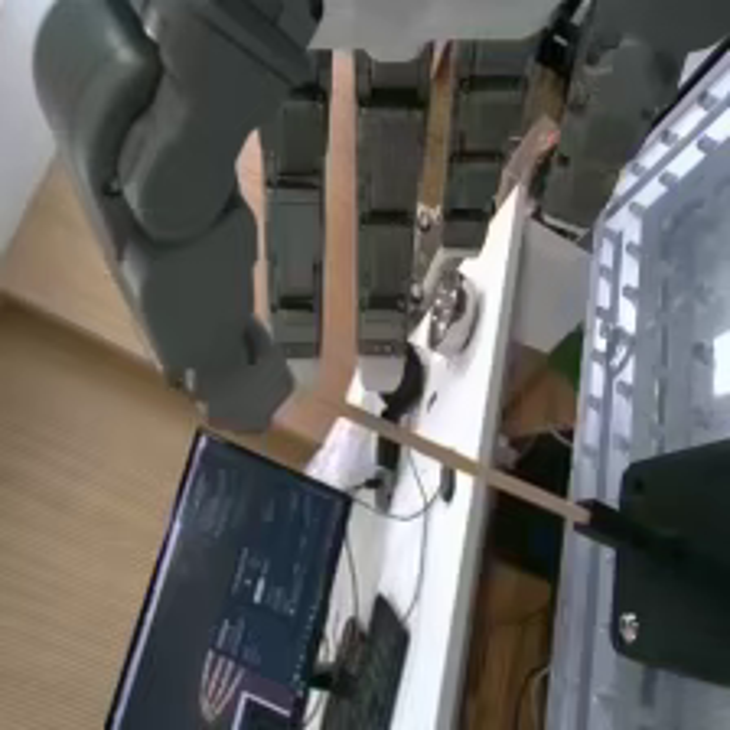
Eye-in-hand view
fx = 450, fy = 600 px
Who is nearer to the camera, pixel (281, 483) or pixel (653, 510)?
pixel (653, 510)

How distant is pixel (281, 483) from pixel (4, 314)?
2.353 meters

how far away is pixel (614, 386) from the camera in this shot
0.270 meters

Camera-to-pixel (4, 314) range?
2.365 meters

Figure out whether pixel (4, 418) or pixel (291, 503) is nearer the camera.
pixel (291, 503)

How far is pixel (666, 246) from where the picture was taken?
0.277 meters

